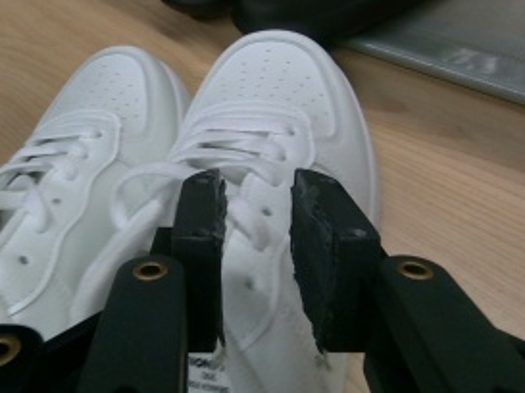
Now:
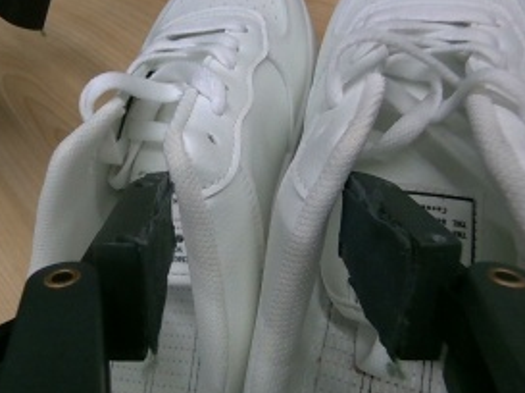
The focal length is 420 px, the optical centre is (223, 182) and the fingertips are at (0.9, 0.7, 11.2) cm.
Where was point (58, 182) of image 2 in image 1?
out of view
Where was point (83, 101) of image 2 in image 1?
out of view
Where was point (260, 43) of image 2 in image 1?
[111, 146]
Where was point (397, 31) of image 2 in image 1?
[208, 143]
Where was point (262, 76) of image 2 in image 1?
[108, 179]
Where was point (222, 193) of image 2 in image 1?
[30, 307]
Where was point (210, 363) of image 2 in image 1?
out of view
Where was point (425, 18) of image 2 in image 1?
[234, 128]
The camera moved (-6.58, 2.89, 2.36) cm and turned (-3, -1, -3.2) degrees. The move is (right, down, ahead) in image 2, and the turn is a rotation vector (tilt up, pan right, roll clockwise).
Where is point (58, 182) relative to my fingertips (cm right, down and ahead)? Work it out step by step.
Match in image 1: out of view, so can't triangulate
Estimated depth ≈ 13.5 cm
Right of the camera = (x − centre x) × depth ÷ focal length = (58 − 223) × 13.5 ÷ 420 = -5.3 cm
Down from the camera = (y − centre y) × depth ÷ focal length = (182 − 182) × 13.5 ÷ 420 = 0.0 cm
From the fingertips = (right, down, depth) − fingertips = (-5.3, 0.0, 13.5) − (0.9, 0.7, 11.2) = (-6.2, -0.7, 2.3) cm
Would the fingertips close on that exact spot? no
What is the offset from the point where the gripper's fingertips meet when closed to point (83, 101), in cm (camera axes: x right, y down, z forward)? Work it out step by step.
Match in image 1: out of view, so can't triangulate
Estimated depth ≈ 15.9 cm
Right of the camera = (x − centre x) × depth ÷ focal length = (83 − 223) × 15.9 ÷ 420 = -5.3 cm
Down from the camera = (y − centre y) × depth ÷ focal length = (101 − 182) × 15.9 ÷ 420 = -3.1 cm
From the fingertips = (right, down, depth) − fingertips = (-5.3, -3.1, 15.9) − (0.9, 0.7, 11.2) = (-6.2, -3.8, 4.7) cm
Would the fingertips close on that exact spot? no
